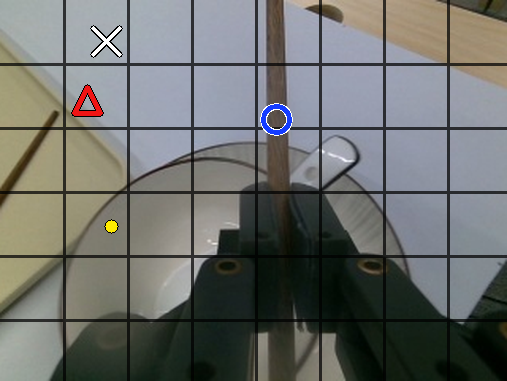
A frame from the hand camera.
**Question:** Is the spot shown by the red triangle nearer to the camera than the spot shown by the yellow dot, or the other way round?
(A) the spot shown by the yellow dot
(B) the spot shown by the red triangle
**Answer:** (A)

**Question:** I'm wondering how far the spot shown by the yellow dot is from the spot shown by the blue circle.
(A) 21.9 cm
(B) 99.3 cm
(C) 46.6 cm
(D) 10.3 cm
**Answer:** (D)

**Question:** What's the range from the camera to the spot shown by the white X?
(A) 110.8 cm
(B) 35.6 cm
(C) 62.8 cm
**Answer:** (B)

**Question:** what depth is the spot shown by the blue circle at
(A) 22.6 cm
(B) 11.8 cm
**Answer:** (B)

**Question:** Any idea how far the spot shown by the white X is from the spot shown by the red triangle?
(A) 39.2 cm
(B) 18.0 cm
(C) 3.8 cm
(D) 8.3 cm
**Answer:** (D)

